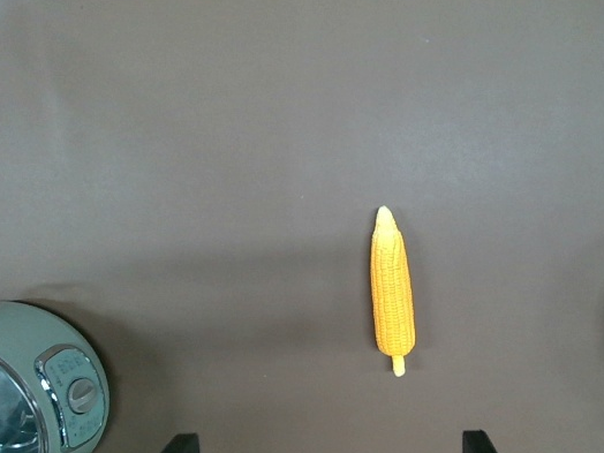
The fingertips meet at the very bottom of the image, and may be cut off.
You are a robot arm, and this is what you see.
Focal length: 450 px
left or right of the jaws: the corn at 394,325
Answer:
right
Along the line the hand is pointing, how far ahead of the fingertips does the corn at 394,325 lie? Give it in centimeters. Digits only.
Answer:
36.9
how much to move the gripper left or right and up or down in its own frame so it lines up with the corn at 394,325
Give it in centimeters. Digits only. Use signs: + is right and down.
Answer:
(5.3, 4.4)
